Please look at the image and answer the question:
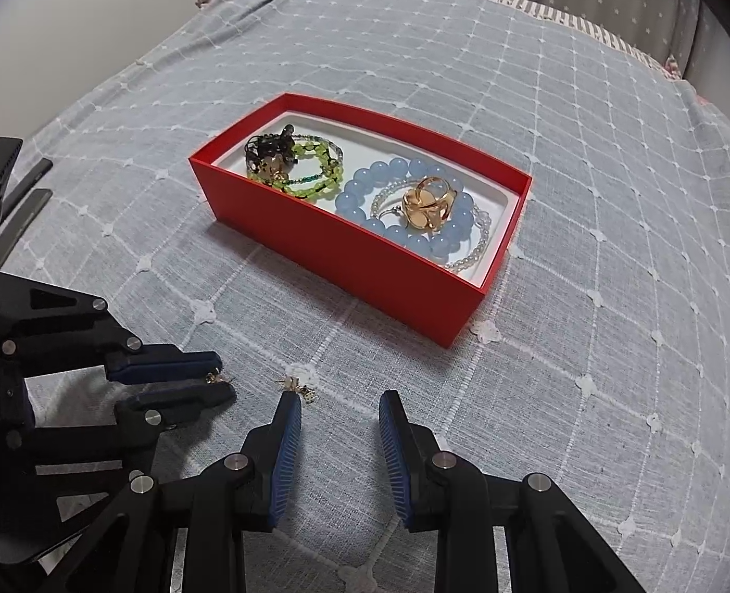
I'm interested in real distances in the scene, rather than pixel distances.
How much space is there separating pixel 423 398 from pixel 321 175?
13.5 cm

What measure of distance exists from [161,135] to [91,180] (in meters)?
0.102

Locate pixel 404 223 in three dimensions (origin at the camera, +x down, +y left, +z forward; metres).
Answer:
(-0.038, -0.021, 0.163)

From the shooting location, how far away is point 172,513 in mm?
55

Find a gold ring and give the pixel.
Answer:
(427, 204)

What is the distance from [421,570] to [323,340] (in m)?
0.128

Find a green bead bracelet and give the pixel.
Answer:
(314,171)

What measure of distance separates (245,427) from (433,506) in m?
0.107

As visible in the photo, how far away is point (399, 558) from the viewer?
107 millimetres

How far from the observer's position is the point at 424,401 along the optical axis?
151mm

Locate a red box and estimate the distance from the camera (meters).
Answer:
(351,256), 0.152 meters

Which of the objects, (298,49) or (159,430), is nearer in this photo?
(159,430)

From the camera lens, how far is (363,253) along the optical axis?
0.145m

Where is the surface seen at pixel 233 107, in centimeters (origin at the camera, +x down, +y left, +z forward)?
(-23.0, 15.2, 31.1)

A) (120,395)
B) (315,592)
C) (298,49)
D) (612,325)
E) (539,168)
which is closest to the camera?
(315,592)

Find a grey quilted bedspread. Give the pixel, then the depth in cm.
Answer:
(585, 358), 16.4 cm

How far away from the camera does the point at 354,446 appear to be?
0.451 feet

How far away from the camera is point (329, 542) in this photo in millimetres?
111

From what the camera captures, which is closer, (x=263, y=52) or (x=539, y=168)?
(x=539, y=168)

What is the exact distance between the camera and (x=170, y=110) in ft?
1.077

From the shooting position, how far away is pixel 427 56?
421mm
